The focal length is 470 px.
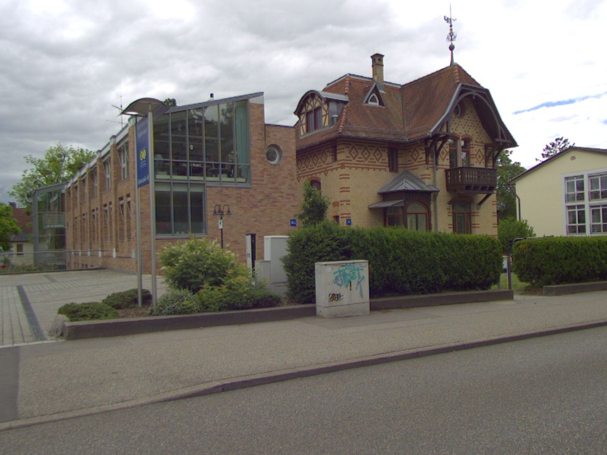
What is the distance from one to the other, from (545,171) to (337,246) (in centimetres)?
4644

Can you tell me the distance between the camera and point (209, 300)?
28.8 ft

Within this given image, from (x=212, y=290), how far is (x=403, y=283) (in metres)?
4.85

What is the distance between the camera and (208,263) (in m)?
9.29

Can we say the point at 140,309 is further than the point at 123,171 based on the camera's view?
No

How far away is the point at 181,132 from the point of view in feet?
67.0

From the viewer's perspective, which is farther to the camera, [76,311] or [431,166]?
[431,166]

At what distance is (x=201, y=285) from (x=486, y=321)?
17.8 ft

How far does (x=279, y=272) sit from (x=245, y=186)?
9545 mm

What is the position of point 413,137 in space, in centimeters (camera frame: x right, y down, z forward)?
(557, -443, 2430)

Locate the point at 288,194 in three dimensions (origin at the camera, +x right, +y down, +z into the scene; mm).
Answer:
(-711, -1458, 21744)

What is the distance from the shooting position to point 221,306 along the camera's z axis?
8699 mm

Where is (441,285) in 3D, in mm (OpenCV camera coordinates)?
(3570, 1456, 12437)

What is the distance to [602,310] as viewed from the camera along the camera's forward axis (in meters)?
10.9

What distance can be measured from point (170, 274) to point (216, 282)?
0.98 meters

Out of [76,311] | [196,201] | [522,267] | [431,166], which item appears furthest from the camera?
[431,166]

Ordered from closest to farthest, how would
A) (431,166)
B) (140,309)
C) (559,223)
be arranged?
1. (140,309)
2. (431,166)
3. (559,223)

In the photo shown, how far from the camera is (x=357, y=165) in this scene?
79.1ft

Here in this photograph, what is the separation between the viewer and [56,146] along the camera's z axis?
212 feet

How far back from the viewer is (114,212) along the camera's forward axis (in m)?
20.8

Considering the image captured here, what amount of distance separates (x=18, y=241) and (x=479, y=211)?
215ft

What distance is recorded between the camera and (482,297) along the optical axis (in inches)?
489

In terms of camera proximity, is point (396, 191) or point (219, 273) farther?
point (396, 191)
